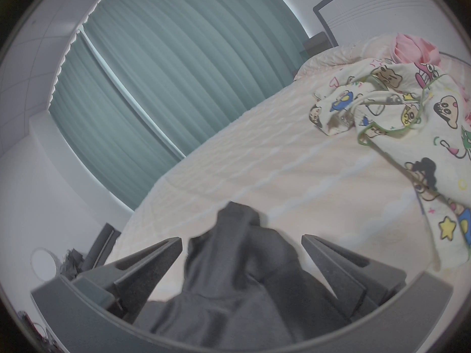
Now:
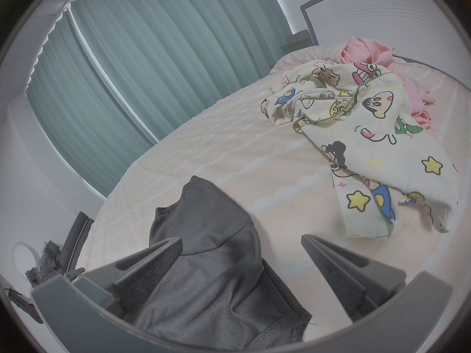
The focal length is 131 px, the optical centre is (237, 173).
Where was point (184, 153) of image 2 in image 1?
[218, 171]
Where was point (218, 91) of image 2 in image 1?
[242, 104]
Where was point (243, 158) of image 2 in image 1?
[302, 179]
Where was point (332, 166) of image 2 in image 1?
[416, 187]
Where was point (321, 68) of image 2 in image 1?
[382, 68]
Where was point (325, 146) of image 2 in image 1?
[411, 164]
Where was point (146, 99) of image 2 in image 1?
[171, 115]
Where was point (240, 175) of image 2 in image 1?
[304, 202]
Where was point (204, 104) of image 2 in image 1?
[229, 118]
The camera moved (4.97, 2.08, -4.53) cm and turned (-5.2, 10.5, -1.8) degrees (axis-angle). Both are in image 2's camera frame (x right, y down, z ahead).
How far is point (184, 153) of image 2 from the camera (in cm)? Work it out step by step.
Same point in image 1: (218, 171)
Lens distortion: small
Corrected for the turn = (218, 171) rotated by (5.2, -10.5, 1.8) degrees = (193, 158)
Disparity in x = 193 − 184 = 9 px, too small to triangulate
Estimated depth ≈ 42.0 cm
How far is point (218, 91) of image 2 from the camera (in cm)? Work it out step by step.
Same point in image 1: (242, 104)
Lens distortion: too large to triangulate
Estimated depth ≈ 114.3 cm
